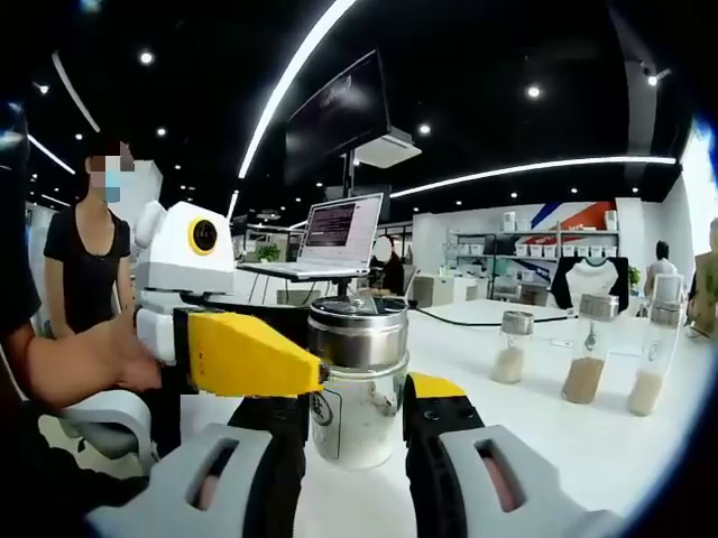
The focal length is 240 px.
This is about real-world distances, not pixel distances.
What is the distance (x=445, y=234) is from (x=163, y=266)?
18.760 feet

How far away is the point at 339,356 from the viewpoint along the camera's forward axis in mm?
85

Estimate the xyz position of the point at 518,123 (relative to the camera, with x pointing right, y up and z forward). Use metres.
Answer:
(2.216, 1.982, 2.206)

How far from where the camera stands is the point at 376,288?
8.114ft

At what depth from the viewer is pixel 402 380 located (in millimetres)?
93

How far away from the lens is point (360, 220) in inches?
28.85

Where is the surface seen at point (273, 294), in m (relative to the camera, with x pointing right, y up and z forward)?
(-0.719, -0.221, 1.946)

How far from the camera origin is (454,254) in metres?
5.16

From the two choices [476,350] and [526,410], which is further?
[476,350]

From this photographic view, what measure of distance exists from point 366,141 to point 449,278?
3.04m

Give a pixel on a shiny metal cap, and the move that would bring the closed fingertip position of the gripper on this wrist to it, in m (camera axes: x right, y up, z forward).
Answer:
[358,339], offset (-0.011, 0.030, -0.044)

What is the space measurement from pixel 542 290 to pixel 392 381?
16.584ft

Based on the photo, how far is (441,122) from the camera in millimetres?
2726

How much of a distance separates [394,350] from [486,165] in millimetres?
4649

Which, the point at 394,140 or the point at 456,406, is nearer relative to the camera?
the point at 456,406

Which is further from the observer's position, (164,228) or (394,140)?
(394,140)

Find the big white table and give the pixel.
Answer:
[583,448]

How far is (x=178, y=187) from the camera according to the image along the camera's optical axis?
4.40 meters

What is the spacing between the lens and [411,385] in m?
0.10

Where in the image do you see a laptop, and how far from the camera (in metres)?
[337,240], 0.778 metres
